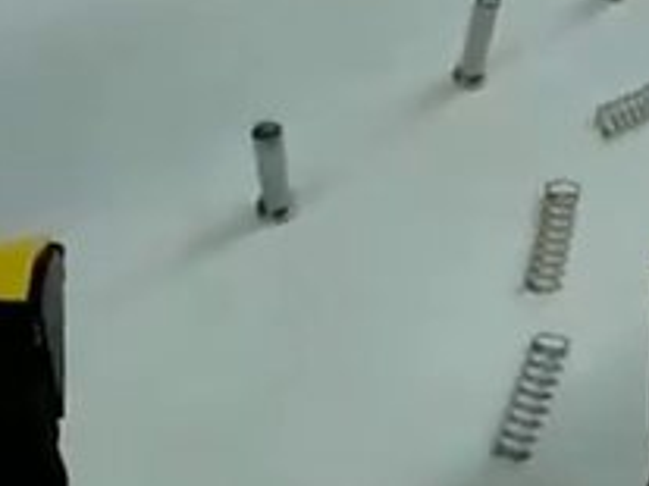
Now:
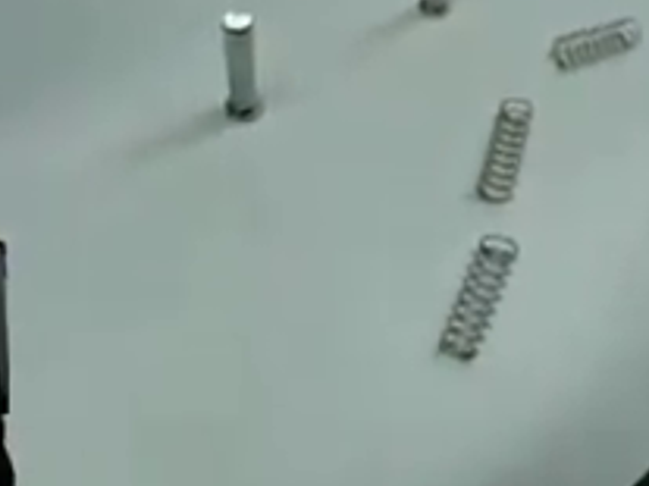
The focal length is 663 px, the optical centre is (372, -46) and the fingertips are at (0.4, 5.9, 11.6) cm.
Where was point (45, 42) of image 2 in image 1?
[61, 136]
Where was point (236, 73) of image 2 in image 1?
[267, 173]
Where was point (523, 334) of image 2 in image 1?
[575, 429]
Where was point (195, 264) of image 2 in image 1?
[239, 377]
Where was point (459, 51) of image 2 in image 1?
[497, 125]
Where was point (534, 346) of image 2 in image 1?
[587, 440]
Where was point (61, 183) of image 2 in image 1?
[92, 293]
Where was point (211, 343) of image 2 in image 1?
[261, 456]
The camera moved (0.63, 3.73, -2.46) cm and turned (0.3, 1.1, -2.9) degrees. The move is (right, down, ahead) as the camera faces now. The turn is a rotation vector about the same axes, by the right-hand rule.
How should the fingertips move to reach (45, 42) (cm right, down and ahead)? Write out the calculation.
In image 1: (61, 136)
Lens distortion: too large to triangulate
Estimated depth ~ 30.6 cm
Right of the camera ~ -16.6 cm
Down from the camera ~ 4.5 cm
Offset = (right, down, depth) - fingertips = (-16.6, 4.5, 30.6) - (0.4, 5.9, 11.6) = (-17.0, -1.4, 19.0) cm
Would the fingertips close on that exact spot? no
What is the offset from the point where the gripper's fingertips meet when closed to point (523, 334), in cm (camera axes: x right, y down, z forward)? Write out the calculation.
In image 1: (575, 429)
Lens distortion: too large to triangulate
Estimated depth ~ 21.7 cm
Right of the camera ~ 5.7 cm
Down from the camera ~ 14.4 cm
Offset = (right, down, depth) - fingertips = (5.7, 14.4, 21.7) - (0.4, 5.9, 11.6) = (5.3, 8.5, 10.1) cm
Would the fingertips close on that exact spot? no
